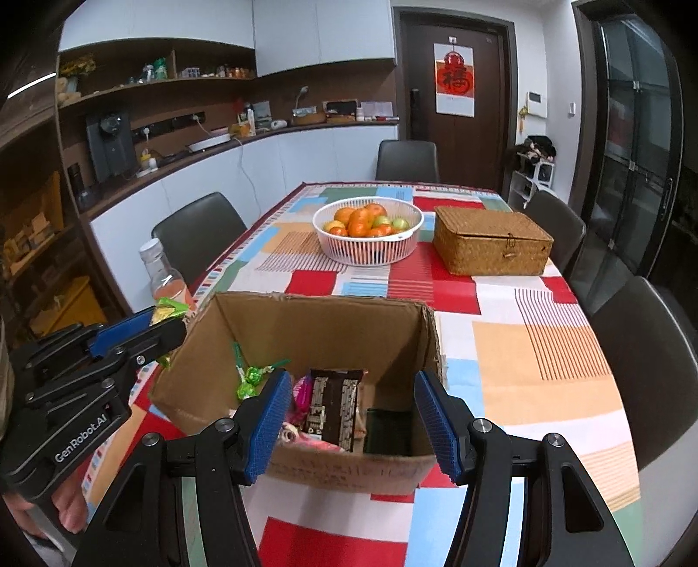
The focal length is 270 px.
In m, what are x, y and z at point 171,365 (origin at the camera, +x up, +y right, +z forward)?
(-0.060, -0.167, 0.201)

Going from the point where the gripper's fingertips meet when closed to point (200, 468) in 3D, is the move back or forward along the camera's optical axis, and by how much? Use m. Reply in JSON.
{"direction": "back", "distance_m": 0.074}

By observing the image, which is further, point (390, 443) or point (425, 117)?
point (425, 117)

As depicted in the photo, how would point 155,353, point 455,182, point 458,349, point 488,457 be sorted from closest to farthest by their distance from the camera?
point 488,457
point 155,353
point 458,349
point 455,182

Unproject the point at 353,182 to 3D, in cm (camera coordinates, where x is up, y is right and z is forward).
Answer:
(51.4, -0.1, 110.1)

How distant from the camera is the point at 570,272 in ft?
4.955

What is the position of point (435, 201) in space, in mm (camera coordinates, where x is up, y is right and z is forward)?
(349, 291, 875)

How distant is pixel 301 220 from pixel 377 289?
1.375 feet

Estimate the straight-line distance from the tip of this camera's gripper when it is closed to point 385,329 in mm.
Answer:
141

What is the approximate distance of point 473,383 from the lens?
1.091ft

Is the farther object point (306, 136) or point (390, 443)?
point (306, 136)

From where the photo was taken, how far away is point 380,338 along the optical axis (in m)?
0.276

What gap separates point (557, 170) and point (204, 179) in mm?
2334

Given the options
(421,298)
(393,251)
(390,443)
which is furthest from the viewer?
(393,251)

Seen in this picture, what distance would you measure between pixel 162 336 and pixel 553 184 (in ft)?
7.666

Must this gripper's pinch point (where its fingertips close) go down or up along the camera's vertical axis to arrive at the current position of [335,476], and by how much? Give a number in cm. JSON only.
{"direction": "down", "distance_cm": 10.1}

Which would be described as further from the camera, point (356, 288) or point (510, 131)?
point (510, 131)

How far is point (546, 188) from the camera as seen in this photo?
1.508 m

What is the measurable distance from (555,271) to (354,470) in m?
0.638

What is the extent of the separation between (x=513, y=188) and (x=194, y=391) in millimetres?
2461

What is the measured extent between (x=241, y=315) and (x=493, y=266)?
1.571 feet

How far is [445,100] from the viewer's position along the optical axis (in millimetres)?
1698

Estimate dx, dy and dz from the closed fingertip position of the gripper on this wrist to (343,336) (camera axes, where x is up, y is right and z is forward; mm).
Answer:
(-2, -11, 153)

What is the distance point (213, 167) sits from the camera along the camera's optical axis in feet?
3.741

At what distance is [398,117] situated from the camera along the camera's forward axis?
1.696 m

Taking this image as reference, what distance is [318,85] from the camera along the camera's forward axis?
64.33 inches

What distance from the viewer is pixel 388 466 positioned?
141mm
